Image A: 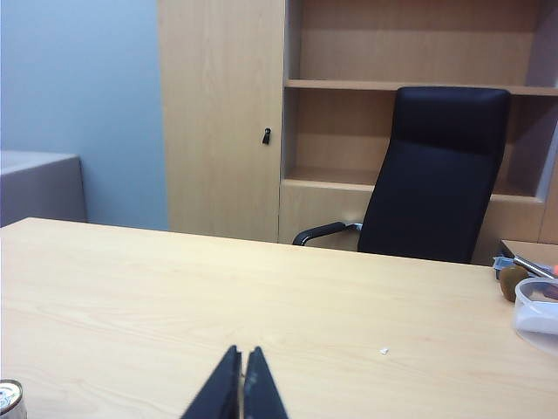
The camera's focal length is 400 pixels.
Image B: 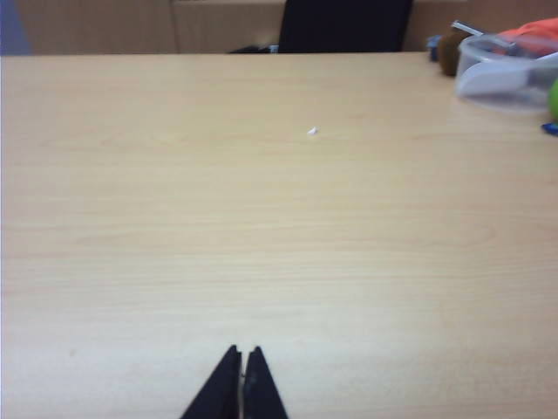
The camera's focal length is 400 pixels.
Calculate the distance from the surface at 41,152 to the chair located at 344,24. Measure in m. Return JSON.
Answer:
{"result_m": 0.99}
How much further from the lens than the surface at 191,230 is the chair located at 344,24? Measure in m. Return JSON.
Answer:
{"result_m": 0.85}
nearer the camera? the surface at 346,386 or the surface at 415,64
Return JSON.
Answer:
{"result": "surface at 346,386"}
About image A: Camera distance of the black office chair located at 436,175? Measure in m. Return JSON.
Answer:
{"result_m": 1.37}
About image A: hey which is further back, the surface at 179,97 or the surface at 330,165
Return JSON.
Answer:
{"result": "surface at 330,165"}
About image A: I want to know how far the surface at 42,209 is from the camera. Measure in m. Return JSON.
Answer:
{"result_m": 2.20}
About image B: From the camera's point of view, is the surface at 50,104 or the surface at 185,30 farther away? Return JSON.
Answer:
{"result": "surface at 185,30"}
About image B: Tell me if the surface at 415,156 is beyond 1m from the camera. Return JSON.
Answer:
{"result": false}
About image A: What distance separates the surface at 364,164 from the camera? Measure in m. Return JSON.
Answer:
{"result_m": 2.06}
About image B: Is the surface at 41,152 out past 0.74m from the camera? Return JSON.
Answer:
{"result": false}
